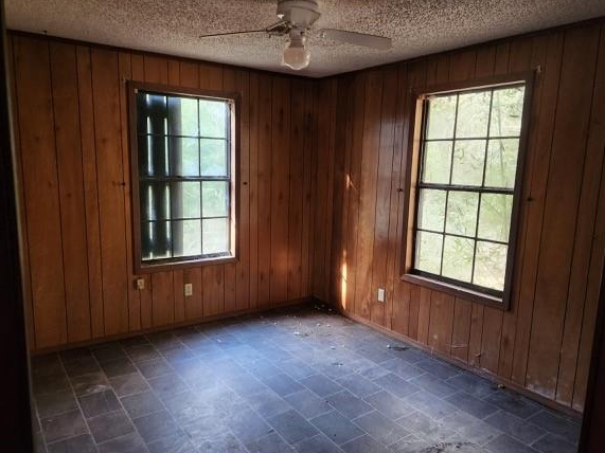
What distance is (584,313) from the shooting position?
8.58 feet

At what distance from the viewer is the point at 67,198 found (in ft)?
11.0

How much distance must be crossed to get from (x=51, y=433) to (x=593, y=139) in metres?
3.51

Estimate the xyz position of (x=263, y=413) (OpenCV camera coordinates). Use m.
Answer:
(-0.24, 1.15, 2.65)

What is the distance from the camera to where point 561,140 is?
2.67 m

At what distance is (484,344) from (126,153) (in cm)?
316

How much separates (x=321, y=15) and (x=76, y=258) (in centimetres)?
258

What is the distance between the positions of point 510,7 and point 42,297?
3.72 metres

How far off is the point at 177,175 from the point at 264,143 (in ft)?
3.04

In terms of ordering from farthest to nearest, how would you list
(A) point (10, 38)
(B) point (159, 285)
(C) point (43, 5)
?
(B) point (159, 285)
(A) point (10, 38)
(C) point (43, 5)

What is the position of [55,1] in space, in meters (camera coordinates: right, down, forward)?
(-1.39, -1.27, 2.46)

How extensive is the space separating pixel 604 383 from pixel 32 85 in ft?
12.1

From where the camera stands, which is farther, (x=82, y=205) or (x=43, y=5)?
(x=82, y=205)

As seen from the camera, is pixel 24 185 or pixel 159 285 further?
pixel 159 285

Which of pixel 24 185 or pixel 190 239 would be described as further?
pixel 190 239

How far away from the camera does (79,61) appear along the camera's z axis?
3287mm

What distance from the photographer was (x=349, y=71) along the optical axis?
411 centimetres

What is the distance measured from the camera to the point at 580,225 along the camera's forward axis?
8.56 ft

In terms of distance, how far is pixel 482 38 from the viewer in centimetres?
294

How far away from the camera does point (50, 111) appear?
3215 millimetres

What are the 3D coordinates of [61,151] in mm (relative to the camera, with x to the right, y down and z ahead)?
(-1824, -566, 3290)

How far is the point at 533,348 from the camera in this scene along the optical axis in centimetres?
288

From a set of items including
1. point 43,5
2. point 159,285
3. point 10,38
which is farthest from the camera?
point 159,285
